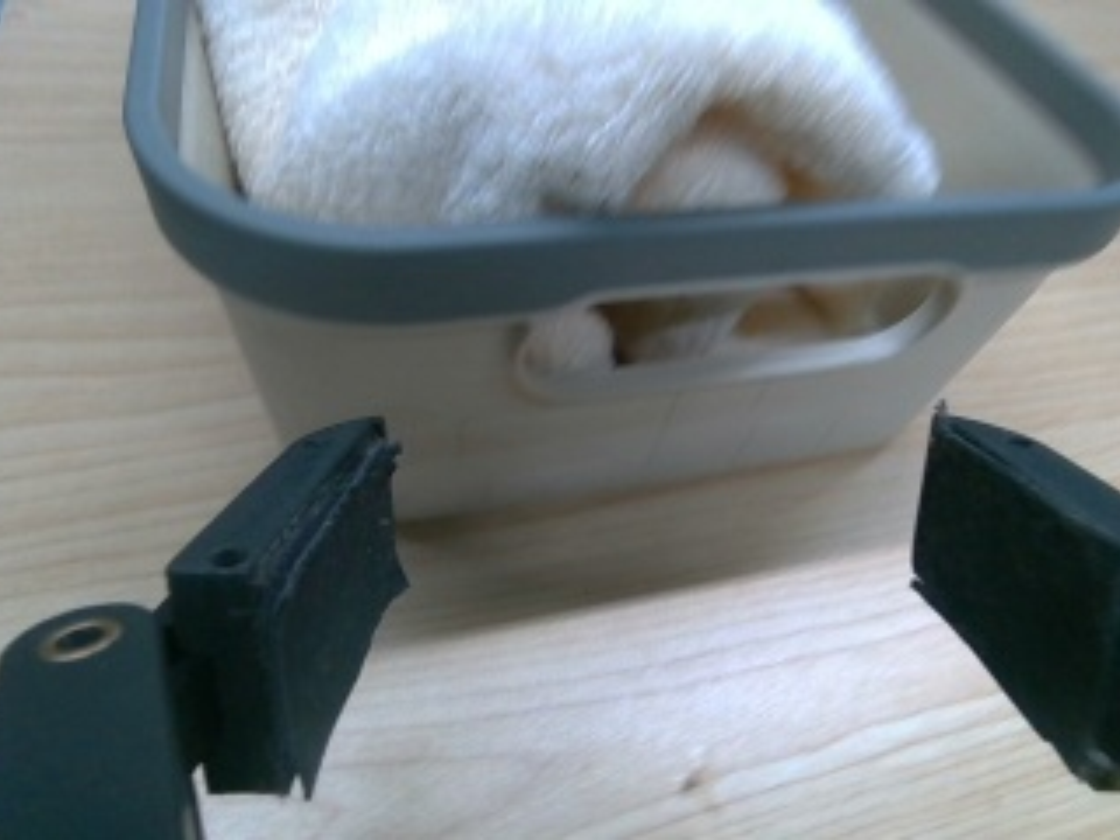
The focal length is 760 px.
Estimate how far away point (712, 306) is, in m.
0.143
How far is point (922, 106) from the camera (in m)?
0.209
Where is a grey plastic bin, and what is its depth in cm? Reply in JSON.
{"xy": [379, 313], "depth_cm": 11.0}
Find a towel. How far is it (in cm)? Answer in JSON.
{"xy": [425, 113], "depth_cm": 11.7}
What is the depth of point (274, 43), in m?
0.156
